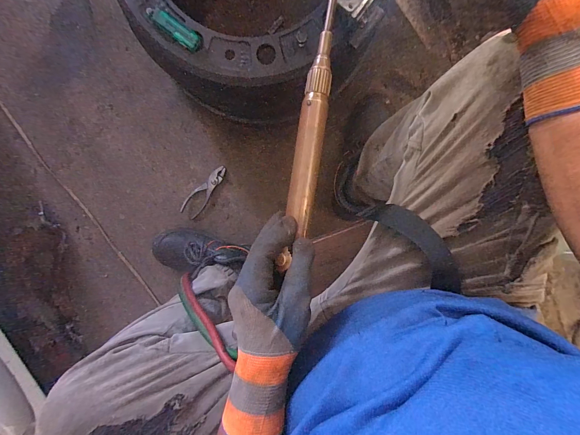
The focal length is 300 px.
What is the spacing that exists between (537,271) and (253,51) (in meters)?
0.44

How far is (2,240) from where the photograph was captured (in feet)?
1.97

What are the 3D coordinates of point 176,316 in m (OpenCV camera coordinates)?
(-0.177, 0.153, 0.465)

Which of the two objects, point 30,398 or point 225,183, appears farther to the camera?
point 225,183

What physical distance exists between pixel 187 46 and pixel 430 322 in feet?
1.45

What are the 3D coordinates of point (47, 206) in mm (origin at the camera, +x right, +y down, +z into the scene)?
(-551, -24, 680)

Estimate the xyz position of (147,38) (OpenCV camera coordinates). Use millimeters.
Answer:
(-205, -258, 431)

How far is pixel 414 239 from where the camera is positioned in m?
0.34

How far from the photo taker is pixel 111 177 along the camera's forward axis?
709 mm

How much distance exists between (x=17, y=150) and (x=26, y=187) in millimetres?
85

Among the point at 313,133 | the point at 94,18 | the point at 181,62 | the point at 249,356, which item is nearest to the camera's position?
the point at 249,356

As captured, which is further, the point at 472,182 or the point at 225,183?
the point at 225,183

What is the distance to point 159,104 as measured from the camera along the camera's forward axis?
67.4 cm

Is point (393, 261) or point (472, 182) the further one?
point (393, 261)

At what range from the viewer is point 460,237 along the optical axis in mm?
312

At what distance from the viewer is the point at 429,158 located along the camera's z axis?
328 mm

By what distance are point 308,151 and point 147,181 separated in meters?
0.53

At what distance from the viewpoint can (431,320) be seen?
0.26 metres

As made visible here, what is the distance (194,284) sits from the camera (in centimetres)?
53.3

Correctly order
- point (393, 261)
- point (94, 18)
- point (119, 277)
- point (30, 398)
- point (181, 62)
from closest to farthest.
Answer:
point (393, 261), point (181, 62), point (30, 398), point (94, 18), point (119, 277)

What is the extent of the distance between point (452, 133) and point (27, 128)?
2.720 ft

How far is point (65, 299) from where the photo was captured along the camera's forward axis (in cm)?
74.2

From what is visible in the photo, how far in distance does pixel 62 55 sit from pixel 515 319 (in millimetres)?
890
